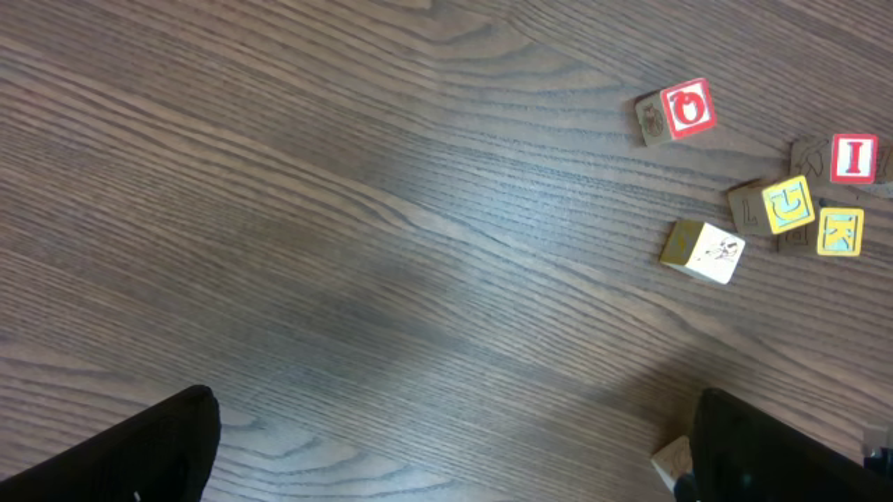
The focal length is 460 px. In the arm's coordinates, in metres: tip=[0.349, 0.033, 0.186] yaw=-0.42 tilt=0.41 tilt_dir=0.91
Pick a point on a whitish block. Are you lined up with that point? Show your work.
Whitish block: pixel (702, 250)
Spot straight below the gripper: (413, 288)
Gap right in the image ≈ 0.173 m
Gap up in the image ≈ 0.028 m
Image right, in the arm's axes = (cos(yaw), sin(yaw)) = (cos(-0.42), sin(-0.42)) = (0.913, -0.408)
Image up, in the arm's axes = (-sin(yaw), cos(yaw)) = (0.408, 0.913)
Move = gap right × image right + gap up × image up = 0.173 × (0.913, -0.408) + 0.028 × (0.408, 0.913) = (0.169, -0.045) m
New position = tip + move = (0.349, 0.033) + (0.169, -0.045) = (0.518, -0.012) m
Distance to move = √(0.169² + (-0.045)²) = 0.175 m
Lined up (within 0.02 m)? 0.175 ≥ 0.02, so no
